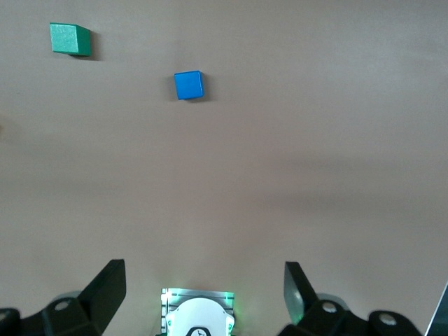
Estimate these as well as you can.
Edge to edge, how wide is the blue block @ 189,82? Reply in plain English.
Side to side, the width of the blue block @ 189,82 is about 2.0 inches.
